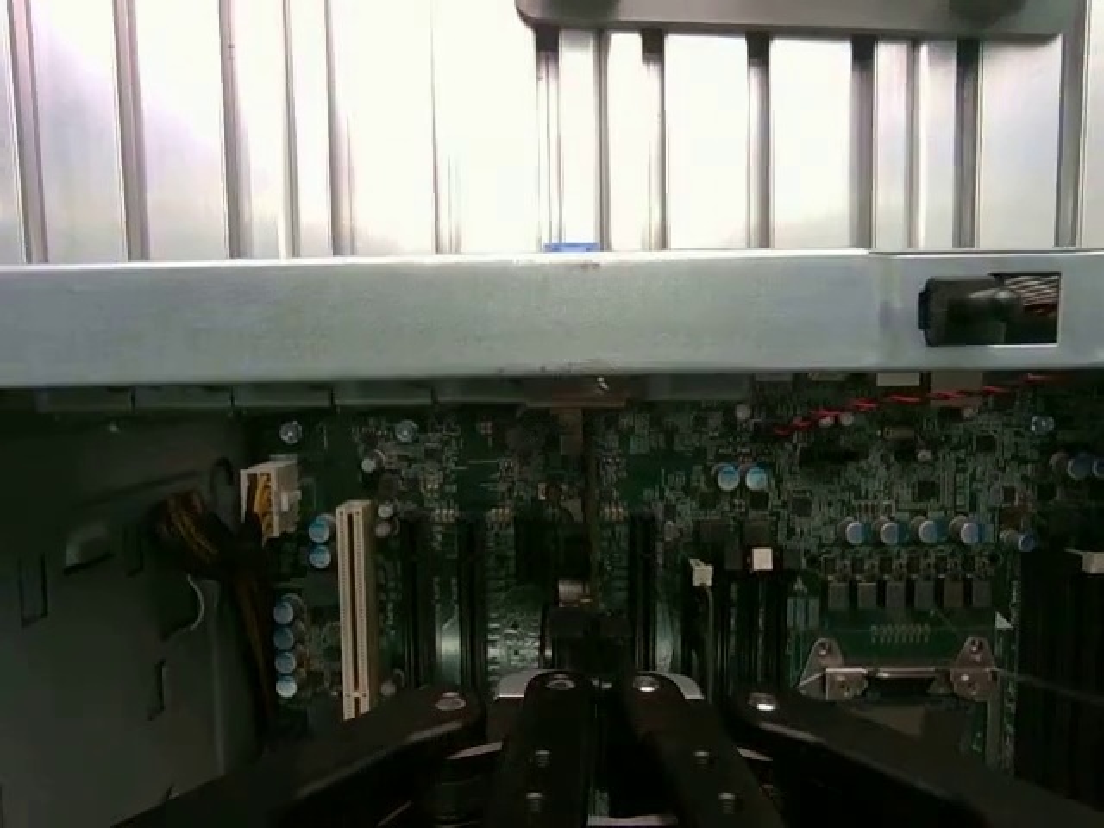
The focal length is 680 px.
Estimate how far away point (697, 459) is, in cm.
24.4
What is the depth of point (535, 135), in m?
0.255
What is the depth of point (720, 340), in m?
0.092
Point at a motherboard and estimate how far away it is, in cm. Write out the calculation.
Location: (818, 533)
Edge pixels: (273, 570), (1020, 570)
Span in pixels = 1020 - 273 = 747 px
True span ≈ 27.3 cm
Depth = focal length × true span / span in pixels = 680 × 27.3 / 747 = 24.9 cm
